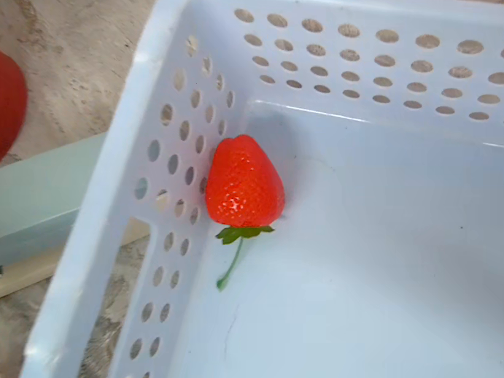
Give your best guess for how wide the glossy red strawberry at (x=242, y=194) is. Report lengths in millimeters.
The glossy red strawberry at (x=242, y=194): about 34 mm.
